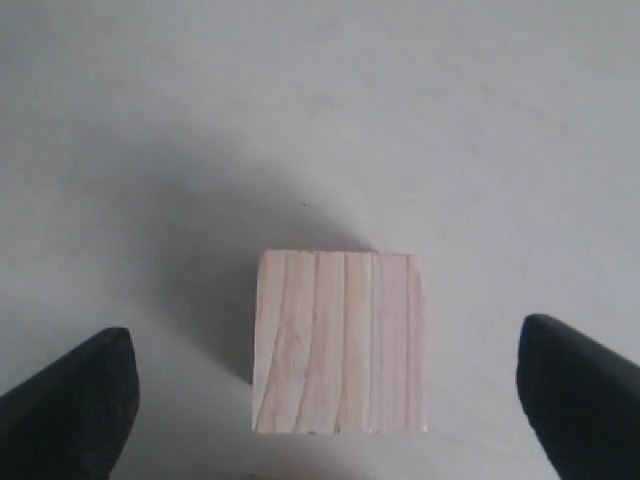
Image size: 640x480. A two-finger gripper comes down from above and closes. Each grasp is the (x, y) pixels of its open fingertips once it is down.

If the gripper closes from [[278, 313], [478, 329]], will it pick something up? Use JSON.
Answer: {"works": false, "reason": "finger_hits_object"}

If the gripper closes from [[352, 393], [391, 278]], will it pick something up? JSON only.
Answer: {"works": false, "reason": "too_narrow"}

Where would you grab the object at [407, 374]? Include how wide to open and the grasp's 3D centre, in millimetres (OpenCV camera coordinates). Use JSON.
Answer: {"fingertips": [[229, 331], [432, 332]], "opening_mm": 82, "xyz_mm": [6, 45, 199]}

